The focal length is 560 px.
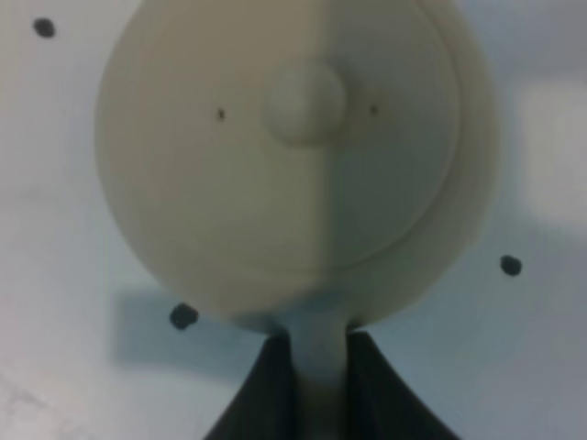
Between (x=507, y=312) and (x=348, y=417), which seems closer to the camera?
(x=348, y=417)

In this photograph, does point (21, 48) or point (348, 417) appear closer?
point (348, 417)

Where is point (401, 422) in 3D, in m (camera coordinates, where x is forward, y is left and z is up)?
(0.083, -0.016, -0.030)

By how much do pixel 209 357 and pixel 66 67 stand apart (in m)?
0.10

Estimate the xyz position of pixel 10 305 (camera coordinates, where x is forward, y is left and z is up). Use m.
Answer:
(0.167, 0.084, -0.025)

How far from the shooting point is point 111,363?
17.1 cm

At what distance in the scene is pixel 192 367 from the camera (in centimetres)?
17.4

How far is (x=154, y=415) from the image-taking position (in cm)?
17.2

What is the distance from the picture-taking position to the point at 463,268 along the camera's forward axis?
0.622 ft

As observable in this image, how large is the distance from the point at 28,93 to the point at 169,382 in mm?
98

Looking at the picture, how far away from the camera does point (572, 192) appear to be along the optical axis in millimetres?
198

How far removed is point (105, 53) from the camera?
175 mm

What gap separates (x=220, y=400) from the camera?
175mm

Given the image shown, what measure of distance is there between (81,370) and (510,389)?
13.9cm

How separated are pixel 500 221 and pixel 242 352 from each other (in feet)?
0.32

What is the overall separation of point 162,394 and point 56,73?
4.08 inches

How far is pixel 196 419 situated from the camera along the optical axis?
174 millimetres

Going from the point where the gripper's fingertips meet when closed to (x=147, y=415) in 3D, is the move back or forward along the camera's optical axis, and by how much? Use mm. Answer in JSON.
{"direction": "forward", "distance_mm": 51}

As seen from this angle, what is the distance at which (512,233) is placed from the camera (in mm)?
194

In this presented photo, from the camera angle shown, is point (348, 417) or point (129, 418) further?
point (129, 418)

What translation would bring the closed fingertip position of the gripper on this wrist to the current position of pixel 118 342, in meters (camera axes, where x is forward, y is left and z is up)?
(0.051, 0.056, -0.007)

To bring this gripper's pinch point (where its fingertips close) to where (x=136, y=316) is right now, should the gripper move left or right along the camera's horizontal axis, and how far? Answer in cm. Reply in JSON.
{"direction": "left", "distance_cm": 5.1}

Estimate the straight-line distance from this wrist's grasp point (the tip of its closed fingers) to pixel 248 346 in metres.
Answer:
0.06

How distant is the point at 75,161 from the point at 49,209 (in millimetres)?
16

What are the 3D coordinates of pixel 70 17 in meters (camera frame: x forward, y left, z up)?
(0.174, 0.070, 0.063)
